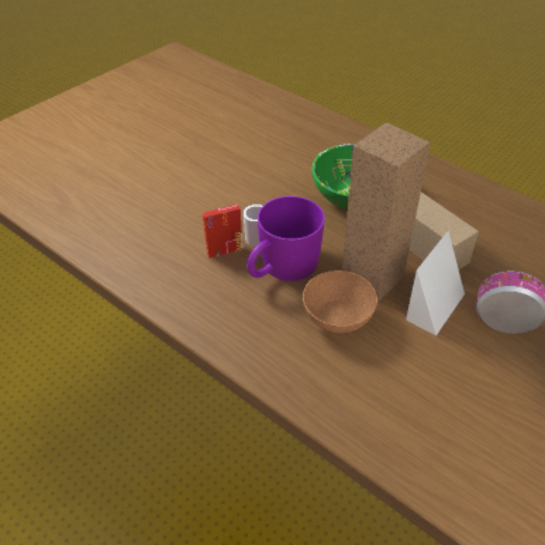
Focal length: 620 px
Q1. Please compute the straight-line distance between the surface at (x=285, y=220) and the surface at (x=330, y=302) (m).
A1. 0.142

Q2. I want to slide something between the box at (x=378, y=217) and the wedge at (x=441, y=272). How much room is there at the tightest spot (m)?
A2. 0.040

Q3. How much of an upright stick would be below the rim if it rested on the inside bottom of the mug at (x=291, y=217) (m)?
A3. 0.081

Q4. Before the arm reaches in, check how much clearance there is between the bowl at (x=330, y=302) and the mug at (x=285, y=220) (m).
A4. 0.032

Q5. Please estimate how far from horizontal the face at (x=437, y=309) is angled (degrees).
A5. 65

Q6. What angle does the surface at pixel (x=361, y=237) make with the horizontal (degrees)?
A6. 90

